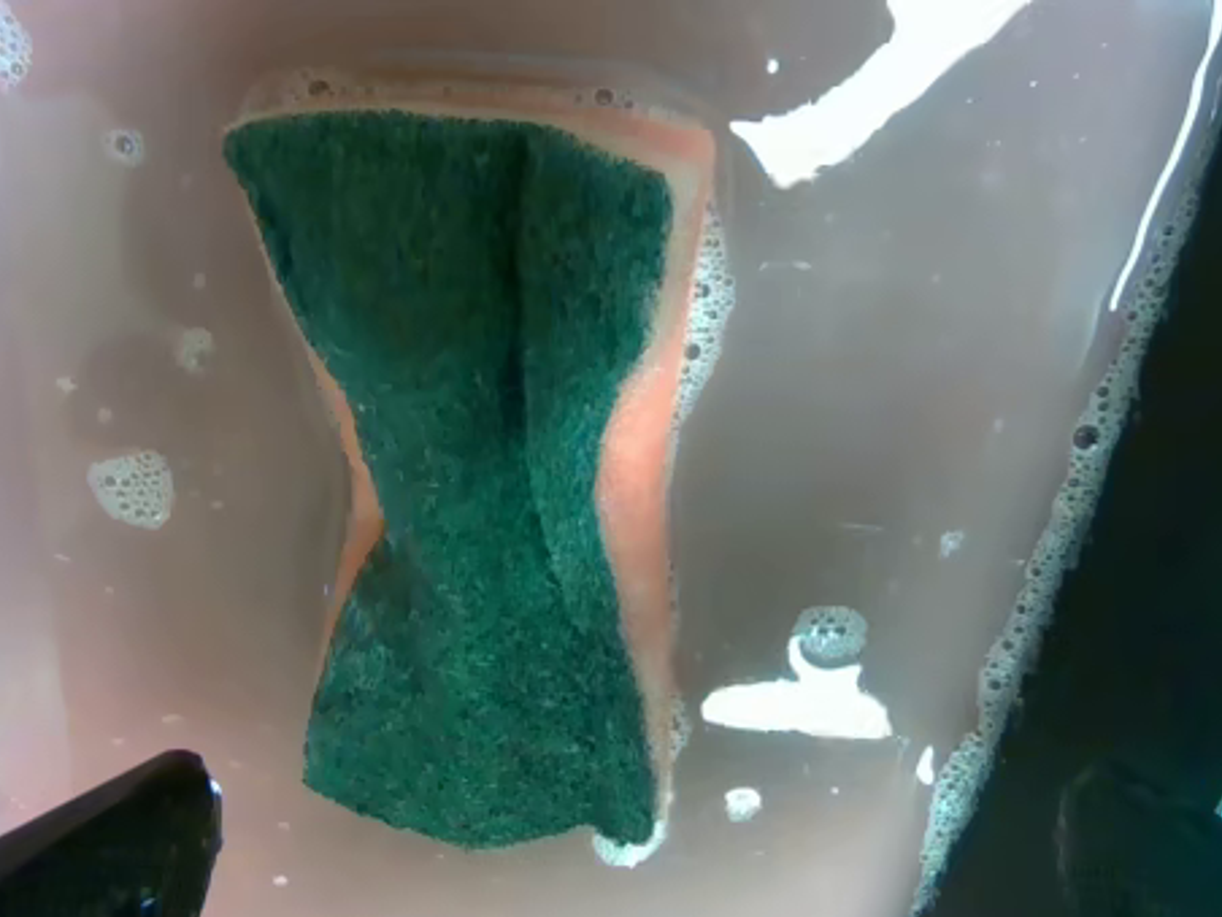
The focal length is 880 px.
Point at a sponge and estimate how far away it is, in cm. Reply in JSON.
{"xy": [479, 215], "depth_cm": 8.8}
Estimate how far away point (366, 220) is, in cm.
8.8
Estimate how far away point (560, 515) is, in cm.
10.1
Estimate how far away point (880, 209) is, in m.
0.112
